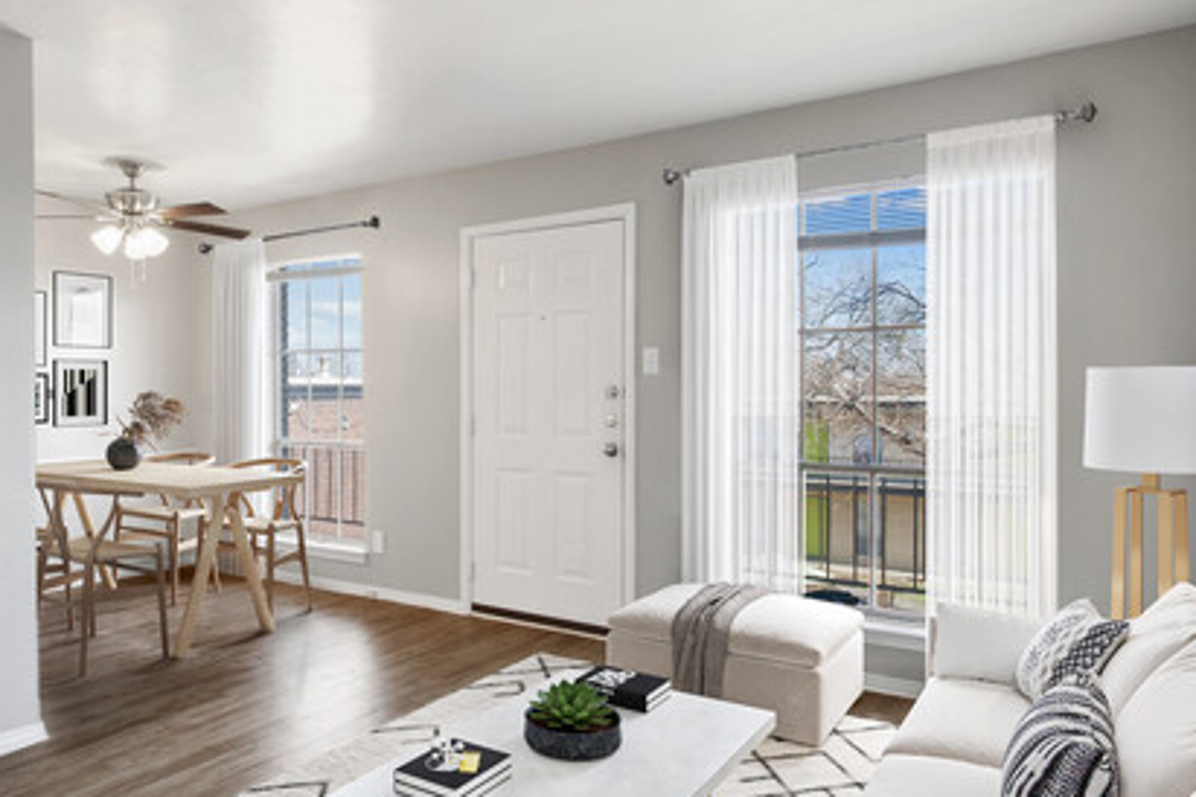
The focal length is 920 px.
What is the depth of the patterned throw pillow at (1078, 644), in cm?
232.4
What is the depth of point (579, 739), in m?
2.246
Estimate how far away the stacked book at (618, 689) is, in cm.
262.4
